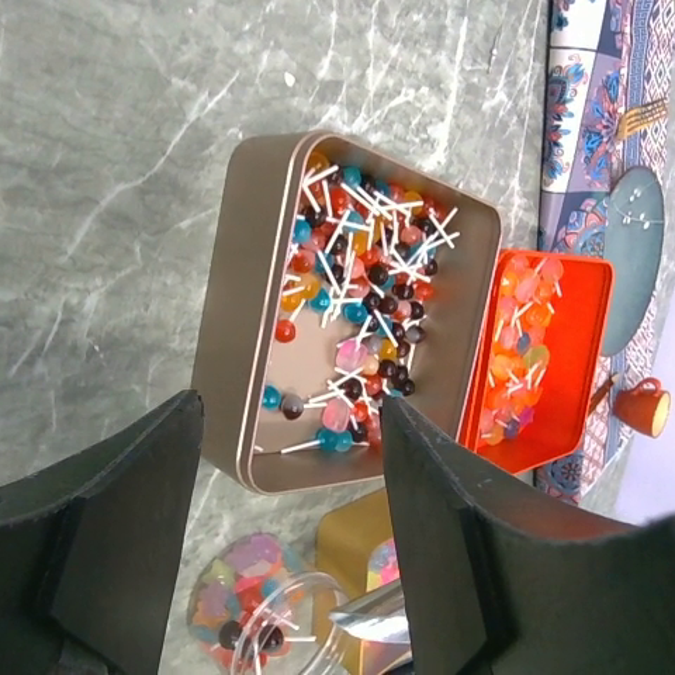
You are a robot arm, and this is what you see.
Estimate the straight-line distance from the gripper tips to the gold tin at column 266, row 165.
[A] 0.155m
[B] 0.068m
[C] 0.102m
A
